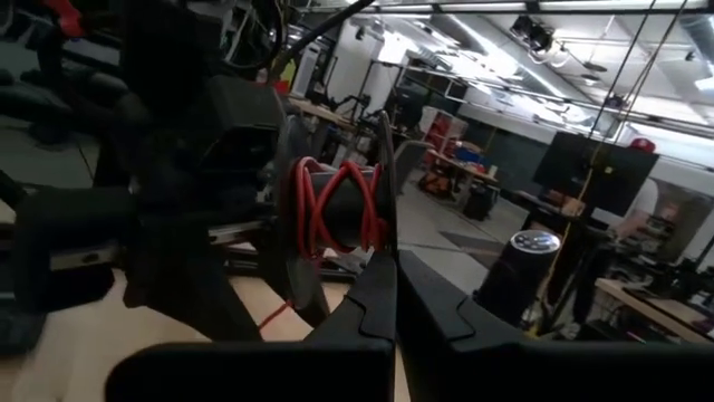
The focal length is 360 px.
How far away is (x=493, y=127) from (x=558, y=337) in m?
3.63

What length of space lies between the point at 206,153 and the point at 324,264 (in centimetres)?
64.8

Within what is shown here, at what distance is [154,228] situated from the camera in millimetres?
176

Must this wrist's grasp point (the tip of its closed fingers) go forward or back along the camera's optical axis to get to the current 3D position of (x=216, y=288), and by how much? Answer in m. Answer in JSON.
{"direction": "forward", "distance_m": 0.072}

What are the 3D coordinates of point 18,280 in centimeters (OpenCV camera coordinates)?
(-15.0, 3.4, 15.8)

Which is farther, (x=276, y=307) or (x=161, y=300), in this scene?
(x=276, y=307)

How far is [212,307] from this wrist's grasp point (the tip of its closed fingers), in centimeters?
11.4

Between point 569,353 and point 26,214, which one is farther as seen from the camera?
point 26,214

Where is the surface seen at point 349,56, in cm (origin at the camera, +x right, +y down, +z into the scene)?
(-15.4, -214.9, 530.8)

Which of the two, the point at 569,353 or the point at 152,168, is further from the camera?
the point at 152,168

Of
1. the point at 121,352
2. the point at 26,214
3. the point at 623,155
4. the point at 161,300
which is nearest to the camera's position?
the point at 26,214

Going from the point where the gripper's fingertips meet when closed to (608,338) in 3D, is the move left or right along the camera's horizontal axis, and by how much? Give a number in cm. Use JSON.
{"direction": "right", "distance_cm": 119.7}

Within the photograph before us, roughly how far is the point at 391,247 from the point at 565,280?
9.499ft

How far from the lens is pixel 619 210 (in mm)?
2219

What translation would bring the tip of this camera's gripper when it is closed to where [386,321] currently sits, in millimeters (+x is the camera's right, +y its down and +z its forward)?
(-6, 2, -45)

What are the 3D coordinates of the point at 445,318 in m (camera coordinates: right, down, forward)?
(0.015, 0.021, 0.065)

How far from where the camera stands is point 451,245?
173.24 inches

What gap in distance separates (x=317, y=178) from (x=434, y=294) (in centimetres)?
6.6

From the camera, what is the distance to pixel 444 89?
5544 mm

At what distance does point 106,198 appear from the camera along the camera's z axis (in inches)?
6.82

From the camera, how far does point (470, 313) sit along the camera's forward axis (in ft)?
0.22

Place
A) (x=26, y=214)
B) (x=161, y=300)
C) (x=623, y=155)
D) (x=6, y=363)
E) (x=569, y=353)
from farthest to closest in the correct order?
(x=623, y=155), (x=6, y=363), (x=161, y=300), (x=26, y=214), (x=569, y=353)

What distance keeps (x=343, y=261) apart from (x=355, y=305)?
80.9cm

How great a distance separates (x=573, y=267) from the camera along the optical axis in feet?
8.26

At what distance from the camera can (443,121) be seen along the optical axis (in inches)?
220.23

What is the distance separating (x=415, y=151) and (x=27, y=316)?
6.473 ft

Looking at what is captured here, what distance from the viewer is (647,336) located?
1.93m
